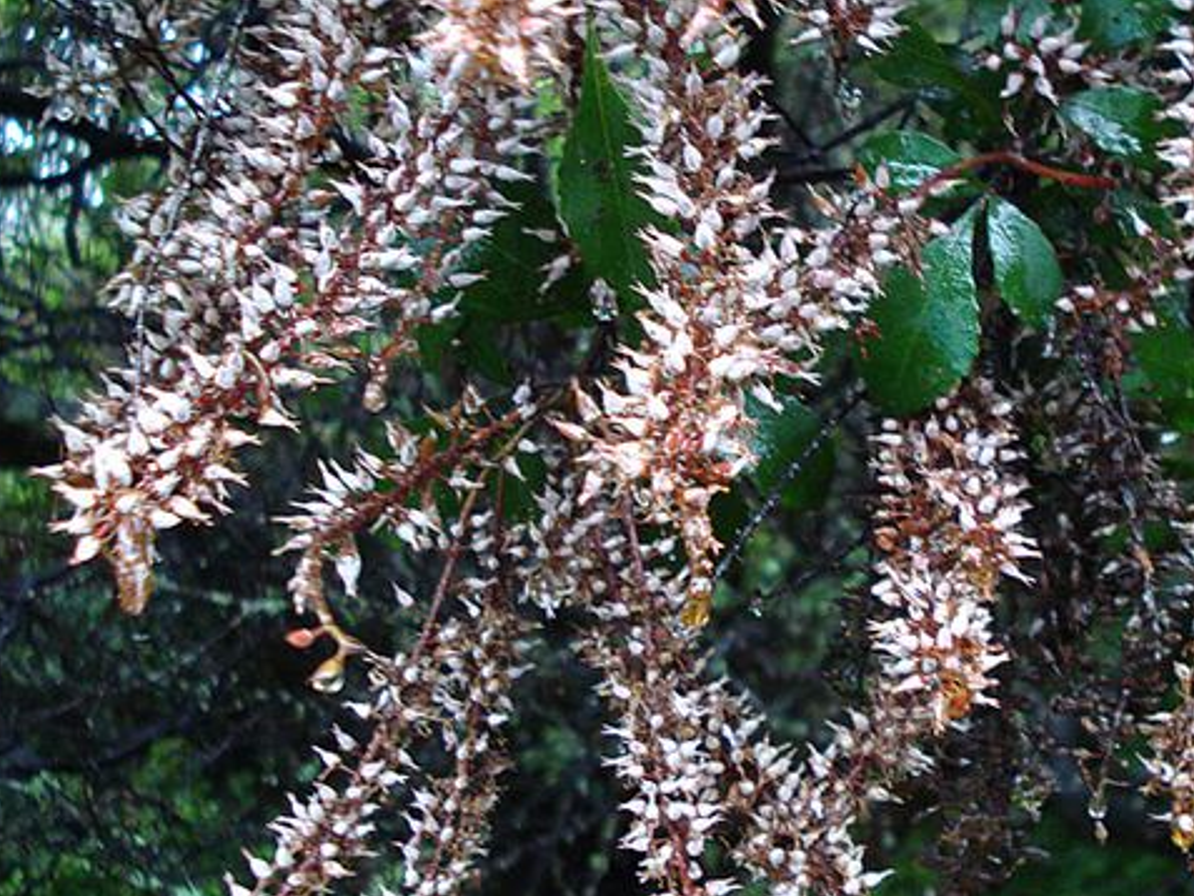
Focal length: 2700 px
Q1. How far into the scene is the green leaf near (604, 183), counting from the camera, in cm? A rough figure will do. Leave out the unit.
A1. 64

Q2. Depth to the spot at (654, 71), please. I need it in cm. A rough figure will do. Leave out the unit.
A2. 63

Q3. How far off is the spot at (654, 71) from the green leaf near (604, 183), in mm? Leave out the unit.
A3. 30

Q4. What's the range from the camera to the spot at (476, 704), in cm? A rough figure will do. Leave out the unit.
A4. 71

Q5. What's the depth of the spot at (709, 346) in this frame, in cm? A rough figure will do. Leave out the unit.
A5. 59

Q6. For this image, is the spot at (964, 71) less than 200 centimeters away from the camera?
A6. yes

